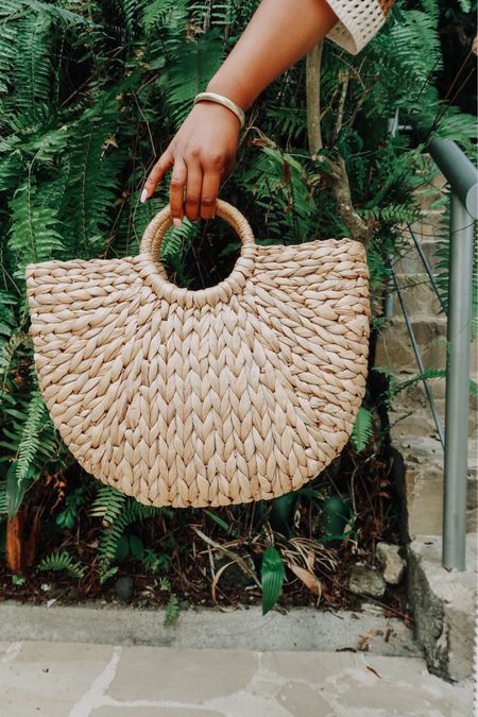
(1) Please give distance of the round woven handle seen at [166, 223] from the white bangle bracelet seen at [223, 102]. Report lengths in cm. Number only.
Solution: 17.8
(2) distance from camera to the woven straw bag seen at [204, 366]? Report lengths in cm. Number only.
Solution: 101.0
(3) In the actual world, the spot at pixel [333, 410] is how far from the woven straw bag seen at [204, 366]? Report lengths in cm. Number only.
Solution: 16.8
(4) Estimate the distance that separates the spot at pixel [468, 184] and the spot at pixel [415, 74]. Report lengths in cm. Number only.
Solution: 26.5
